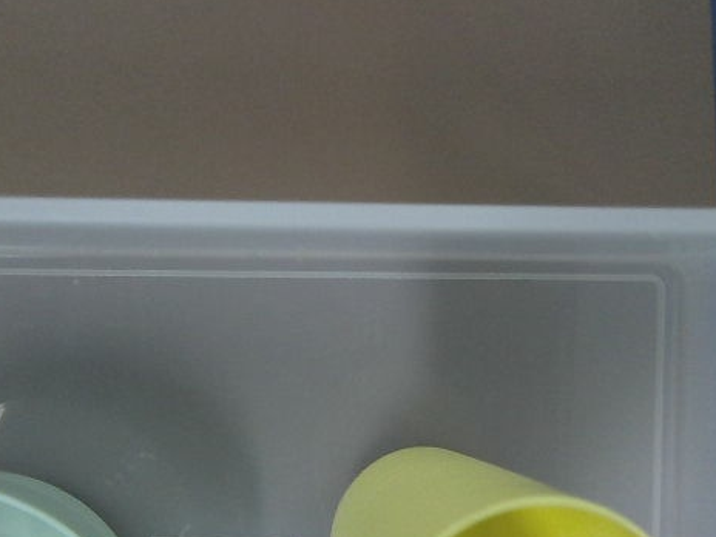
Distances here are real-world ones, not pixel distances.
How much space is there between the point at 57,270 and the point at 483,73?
15.0 centimetres

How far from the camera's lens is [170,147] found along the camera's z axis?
0.739ft

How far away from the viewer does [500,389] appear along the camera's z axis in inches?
9.34

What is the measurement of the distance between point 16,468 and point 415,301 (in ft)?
0.450

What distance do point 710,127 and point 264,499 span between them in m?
0.192

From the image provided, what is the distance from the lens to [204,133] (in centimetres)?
22.6

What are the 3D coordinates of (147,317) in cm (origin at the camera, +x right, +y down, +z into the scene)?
(-6.6, 1.5, 22.4)

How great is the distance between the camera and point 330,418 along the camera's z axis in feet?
0.760

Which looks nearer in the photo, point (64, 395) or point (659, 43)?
point (64, 395)

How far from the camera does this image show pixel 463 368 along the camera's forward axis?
236 millimetres

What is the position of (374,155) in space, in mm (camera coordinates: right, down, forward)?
(5, -37, 233)

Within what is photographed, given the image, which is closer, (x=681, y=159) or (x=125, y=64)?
(x=125, y=64)

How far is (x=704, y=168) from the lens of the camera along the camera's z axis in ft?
0.805

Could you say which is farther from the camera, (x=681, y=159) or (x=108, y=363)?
(x=681, y=159)

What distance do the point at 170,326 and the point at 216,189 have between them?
4.6 cm

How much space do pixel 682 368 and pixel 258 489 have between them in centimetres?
14.6

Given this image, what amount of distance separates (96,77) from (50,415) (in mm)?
107

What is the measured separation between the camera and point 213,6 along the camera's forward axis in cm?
22.6

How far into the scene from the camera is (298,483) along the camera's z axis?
0.231 meters

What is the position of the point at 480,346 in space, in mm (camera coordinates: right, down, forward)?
(40, 25, 236)

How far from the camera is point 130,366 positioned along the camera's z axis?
0.224 meters
